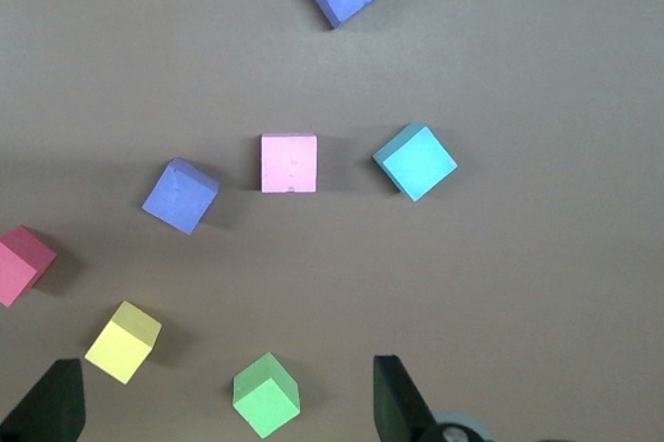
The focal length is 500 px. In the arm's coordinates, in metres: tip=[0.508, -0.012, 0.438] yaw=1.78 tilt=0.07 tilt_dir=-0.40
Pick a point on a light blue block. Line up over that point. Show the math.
Light blue block: at (414, 159)
Spot straight below the gripper: (262, 177)
Gap right in the image ≈ 0.164 m
Gap up in the image ≈ 0.019 m
Image right, in the arm's axes = (cos(yaw), sin(yaw)) = (cos(1.78), sin(1.78)) = (-0.208, 0.978)
Image up, in the arm's axes = (-sin(yaw), cos(yaw)) = (-0.978, -0.208)
Move = gap right · image right + gap up · image up = 0.164 · (-0.208, 0.978) + 0.019 · (-0.978, -0.208) = (-0.053, 0.156) m
Target = tip + move = (0.508, -0.012) + (-0.053, 0.156) = (0.455, 0.144) m
Distance to move = √((-0.053)² + 0.156²) = 0.165 m
Lined up already (within 0.02 m)? 0.165 ≥ 0.02, so no
